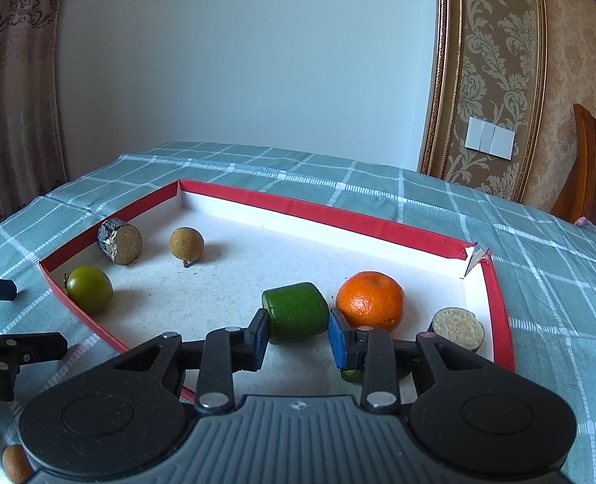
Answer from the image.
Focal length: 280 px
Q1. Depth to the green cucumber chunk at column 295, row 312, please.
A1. 13.7 cm.

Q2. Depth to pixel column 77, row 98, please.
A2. 69.4 cm.

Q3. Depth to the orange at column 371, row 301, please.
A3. 15.6 cm.

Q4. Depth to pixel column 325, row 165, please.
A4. 49.7 cm.

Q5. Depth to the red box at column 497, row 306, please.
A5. 15.8 cm.

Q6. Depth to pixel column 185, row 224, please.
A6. 27.8 cm.

